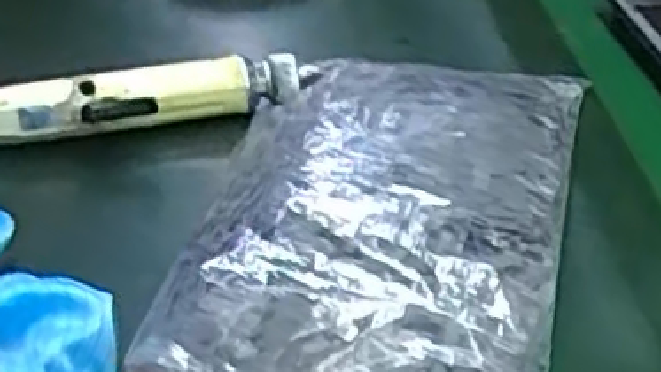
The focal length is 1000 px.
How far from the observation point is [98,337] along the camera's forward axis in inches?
14.16

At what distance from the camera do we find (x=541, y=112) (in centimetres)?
55.4

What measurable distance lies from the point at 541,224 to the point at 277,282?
0.14 m

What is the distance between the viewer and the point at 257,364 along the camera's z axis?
16.97 inches

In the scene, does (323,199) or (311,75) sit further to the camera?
(311,75)

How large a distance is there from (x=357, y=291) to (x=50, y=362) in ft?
0.48

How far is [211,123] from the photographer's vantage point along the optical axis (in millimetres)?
598

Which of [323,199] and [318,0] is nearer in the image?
[323,199]

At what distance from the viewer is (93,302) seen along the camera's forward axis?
0.36 meters

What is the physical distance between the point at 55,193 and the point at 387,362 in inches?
8.87

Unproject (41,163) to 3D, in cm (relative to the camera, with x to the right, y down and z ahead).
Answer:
(-15.4, -1.1, 56.6)

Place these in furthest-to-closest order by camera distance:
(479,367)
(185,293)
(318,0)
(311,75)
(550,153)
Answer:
1. (318,0)
2. (311,75)
3. (550,153)
4. (185,293)
5. (479,367)

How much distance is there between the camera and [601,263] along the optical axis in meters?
0.51

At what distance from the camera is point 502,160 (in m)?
0.52

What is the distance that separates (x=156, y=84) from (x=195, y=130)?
38mm

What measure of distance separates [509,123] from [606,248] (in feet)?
0.28

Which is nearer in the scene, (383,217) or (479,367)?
(479,367)

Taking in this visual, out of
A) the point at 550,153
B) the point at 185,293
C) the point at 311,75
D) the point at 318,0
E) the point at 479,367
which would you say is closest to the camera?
the point at 479,367

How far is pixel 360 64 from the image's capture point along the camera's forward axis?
605mm

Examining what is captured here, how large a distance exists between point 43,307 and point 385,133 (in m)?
0.23

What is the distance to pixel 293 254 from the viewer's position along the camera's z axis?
0.47 meters

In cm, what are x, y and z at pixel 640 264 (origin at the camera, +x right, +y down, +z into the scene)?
(16.2, 4.1, 51.0)

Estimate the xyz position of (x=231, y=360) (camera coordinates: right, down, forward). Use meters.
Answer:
(-0.042, 0.074, 0.433)
